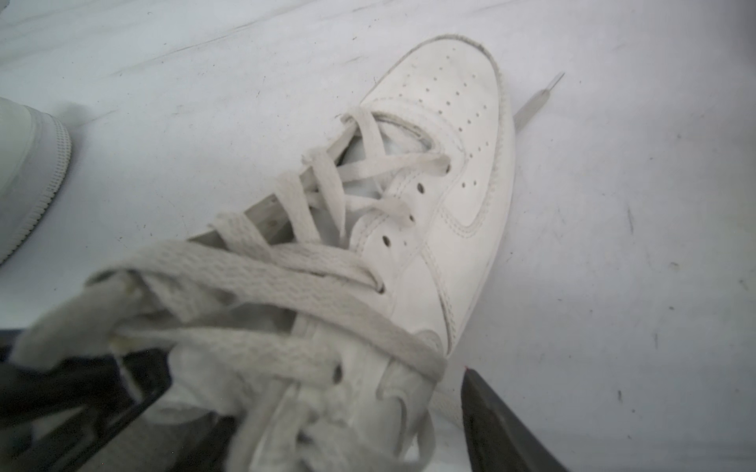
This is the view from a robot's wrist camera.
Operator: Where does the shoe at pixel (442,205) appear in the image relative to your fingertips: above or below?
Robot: above
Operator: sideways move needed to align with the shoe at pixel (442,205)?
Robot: right by 32 mm
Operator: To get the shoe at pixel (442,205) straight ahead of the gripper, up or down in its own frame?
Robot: up
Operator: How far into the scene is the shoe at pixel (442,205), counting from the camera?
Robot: ~115 mm
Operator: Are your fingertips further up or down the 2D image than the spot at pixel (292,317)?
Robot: down
